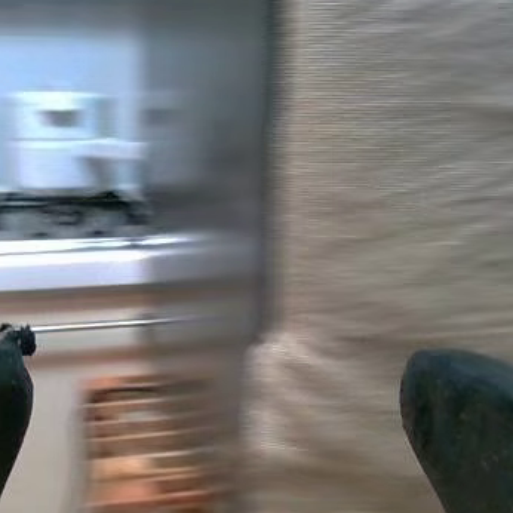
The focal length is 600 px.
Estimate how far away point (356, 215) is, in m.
0.300
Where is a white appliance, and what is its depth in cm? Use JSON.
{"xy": [65, 153], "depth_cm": 97.2}
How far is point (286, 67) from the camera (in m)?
0.282
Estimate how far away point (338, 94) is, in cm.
28.4
